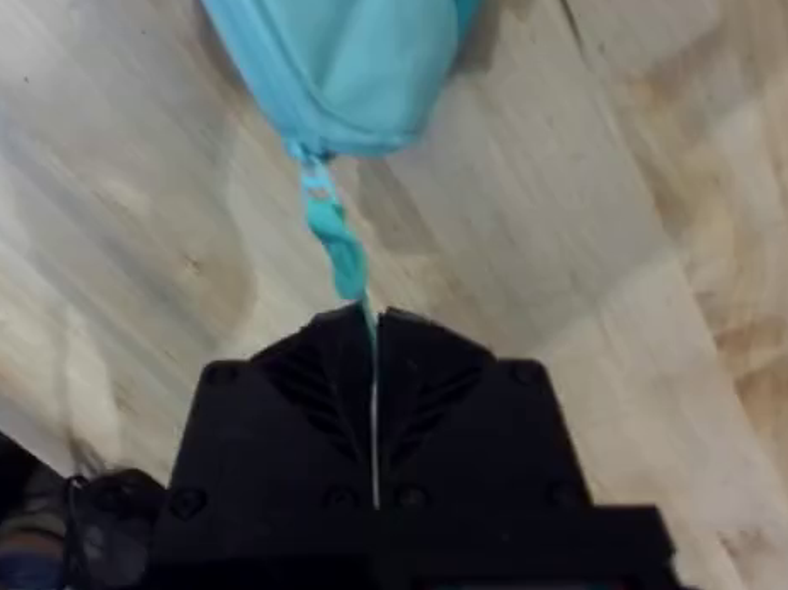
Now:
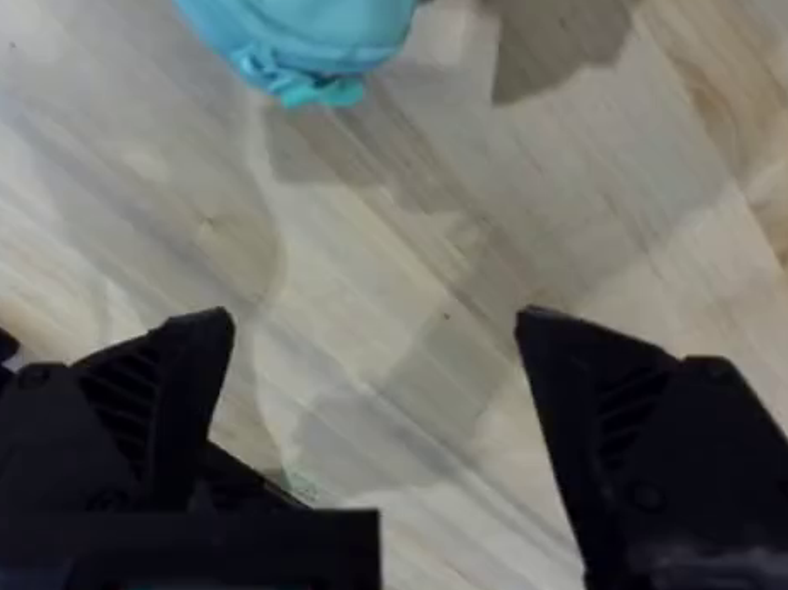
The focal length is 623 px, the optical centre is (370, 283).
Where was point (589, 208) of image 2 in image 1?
[555, 283]
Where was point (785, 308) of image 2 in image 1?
[718, 387]
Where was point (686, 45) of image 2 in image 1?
[652, 151]
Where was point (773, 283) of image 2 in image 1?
[709, 364]
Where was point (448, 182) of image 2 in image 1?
[429, 249]
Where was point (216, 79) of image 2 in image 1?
[223, 132]
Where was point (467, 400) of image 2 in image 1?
hidden
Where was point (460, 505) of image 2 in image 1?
hidden
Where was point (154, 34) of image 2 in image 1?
[168, 85]
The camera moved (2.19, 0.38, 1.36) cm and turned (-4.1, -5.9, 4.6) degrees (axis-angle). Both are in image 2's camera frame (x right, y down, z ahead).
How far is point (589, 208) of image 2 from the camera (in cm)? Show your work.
In image 1: (555, 283)
Lens distortion: small
Without the rotation = (555, 283) rotated by (4.1, 5.9, -4.6) degrees = (626, 219)
Parallax in x = 626 - 589 = 37 px
Pixels from centre = 626 - 370 = 256 px
Depth = (focal length · move right - pixels from centre · move ahead) / parallax = (623 · 2.19 - 256 · 1.36) / 37 = (1364.37 - 348.16) / 37 = 1016.21 / 37 = 27.5 cm
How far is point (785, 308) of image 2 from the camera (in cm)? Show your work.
In image 1: (718, 387)
Lens distortion: small
Without the rotation = (718, 387) rotated by (4.1, 5.9, -4.6) degrees = (810, 315)
Parallax in x = 810 - 785 = 25 px
Pixels from centre = 810 - 370 = 440 px
Depth = (focal length · move right - pixels from centre · move ahead) / parallax = (623 · 2.19 - 440 · 1.36) / 25 = (1364.37 - 598.4) / 25 = 765.97 / 25 = 30.6 cm
